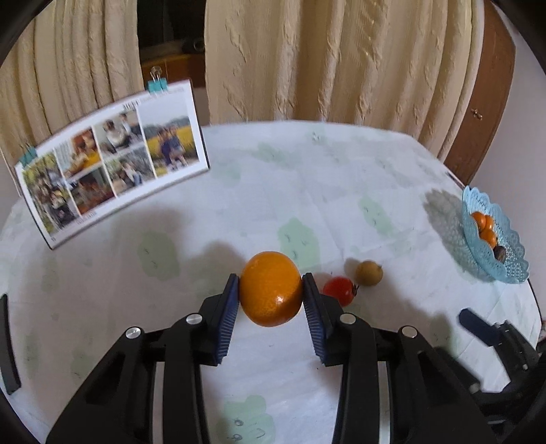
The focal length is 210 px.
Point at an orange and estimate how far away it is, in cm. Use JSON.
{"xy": [270, 289], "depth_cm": 10.6}
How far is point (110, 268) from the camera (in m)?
0.185
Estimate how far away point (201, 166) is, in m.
0.297
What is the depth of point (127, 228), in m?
0.224
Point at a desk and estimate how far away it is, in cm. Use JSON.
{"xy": [307, 178], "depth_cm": 30.6}
